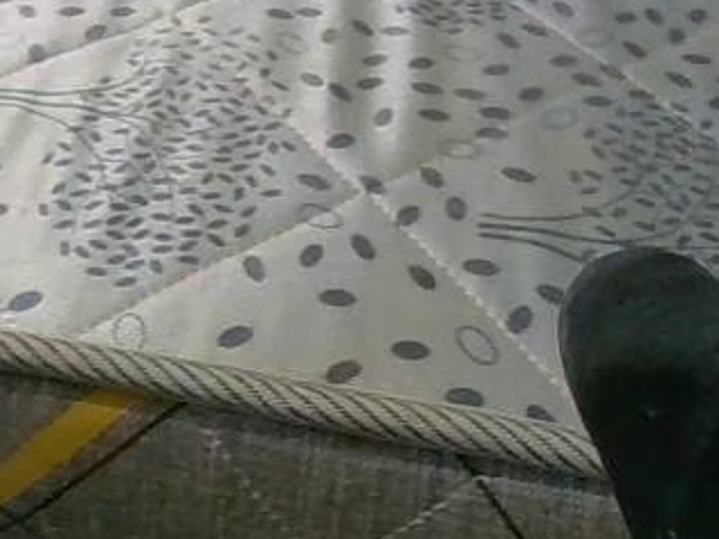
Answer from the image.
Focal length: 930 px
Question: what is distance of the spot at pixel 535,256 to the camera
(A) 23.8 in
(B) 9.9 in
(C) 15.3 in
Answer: (B)

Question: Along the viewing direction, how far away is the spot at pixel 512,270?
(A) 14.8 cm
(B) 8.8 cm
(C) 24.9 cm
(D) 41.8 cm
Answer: (C)

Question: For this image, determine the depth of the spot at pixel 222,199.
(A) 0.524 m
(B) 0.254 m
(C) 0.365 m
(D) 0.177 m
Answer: (B)

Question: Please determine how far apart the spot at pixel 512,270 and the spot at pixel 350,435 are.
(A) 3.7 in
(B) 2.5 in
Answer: (B)

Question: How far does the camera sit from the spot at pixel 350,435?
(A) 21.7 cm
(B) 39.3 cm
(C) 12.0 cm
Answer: (A)

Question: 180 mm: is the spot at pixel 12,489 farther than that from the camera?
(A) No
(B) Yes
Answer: (B)

